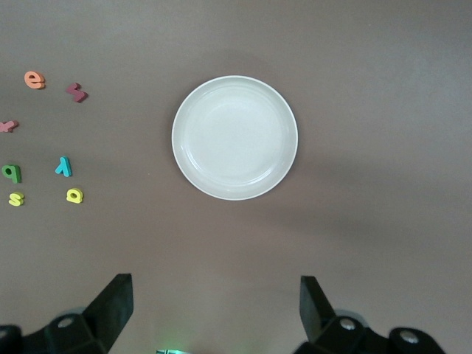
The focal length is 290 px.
Work out how far left or right the beige plate located at (234, 137) is from the claw. Use mm. Answer in a sentence. The side offset from the fingertips to the beige plate located at (234, 137) works out to 9 mm right.
How much up or down, in tool terms, separates the jaws' aim from the beige plate located at (234, 137) in mm? Answer in a sentence. Viewed through the wrist-mounted camera, the beige plate located at (234, 137) is displaced vertically from the gripper's boresight by 90 mm up.
How far ahead of the fingertips, along the approach axis, is the beige plate located at (234, 137) in mm? Answer in a sentence. Only counting the approach direction, the beige plate located at (234, 137) is forward of the fingertip plane by 316 mm.
